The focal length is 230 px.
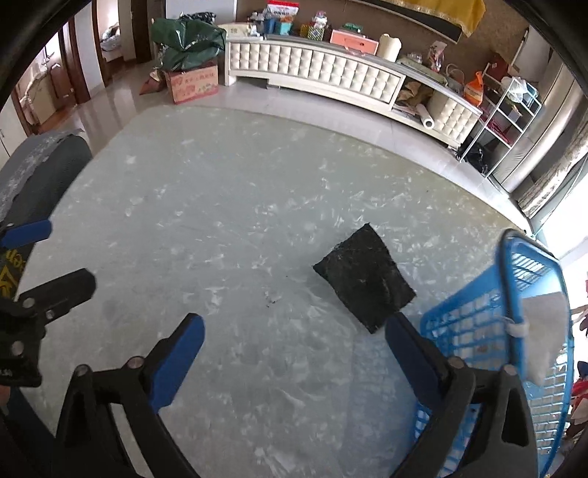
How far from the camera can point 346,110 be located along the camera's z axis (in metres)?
1.130

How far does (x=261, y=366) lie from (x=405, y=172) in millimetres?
302

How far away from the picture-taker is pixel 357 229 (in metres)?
0.220

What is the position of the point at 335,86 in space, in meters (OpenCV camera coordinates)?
(0.230, -0.966, 1.059)

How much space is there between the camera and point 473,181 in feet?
3.540

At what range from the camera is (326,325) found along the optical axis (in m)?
0.173

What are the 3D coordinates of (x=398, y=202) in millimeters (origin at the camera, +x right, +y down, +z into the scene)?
(125, -59, 251)

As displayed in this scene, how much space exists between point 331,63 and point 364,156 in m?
1.133

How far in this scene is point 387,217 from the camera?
9.29 inches

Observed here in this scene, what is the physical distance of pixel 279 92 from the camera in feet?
3.727

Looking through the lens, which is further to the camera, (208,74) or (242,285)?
(208,74)

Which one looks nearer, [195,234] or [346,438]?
[346,438]

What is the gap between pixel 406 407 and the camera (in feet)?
0.473

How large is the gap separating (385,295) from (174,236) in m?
0.197

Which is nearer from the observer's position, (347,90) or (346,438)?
(346,438)

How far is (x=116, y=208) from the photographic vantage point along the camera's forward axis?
192 millimetres

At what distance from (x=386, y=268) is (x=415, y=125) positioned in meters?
1.407

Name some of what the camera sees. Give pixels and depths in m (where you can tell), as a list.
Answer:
- blue basket (509, 288)
- black cloth (365, 276): 0.183 m
